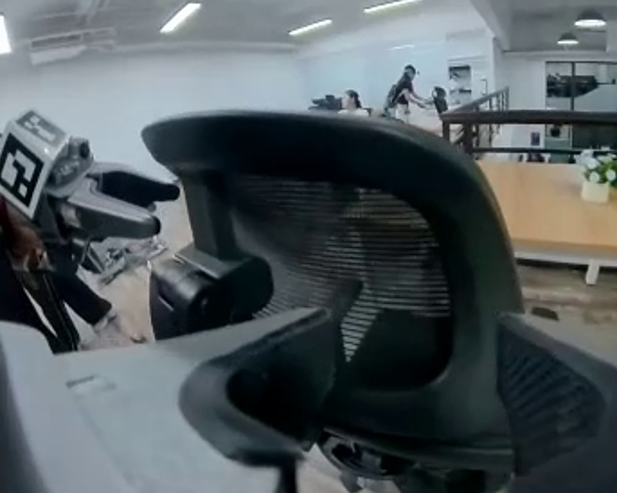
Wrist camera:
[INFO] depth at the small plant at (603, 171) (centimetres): 52
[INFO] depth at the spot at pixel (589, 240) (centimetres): 49
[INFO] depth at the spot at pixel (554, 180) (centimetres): 81
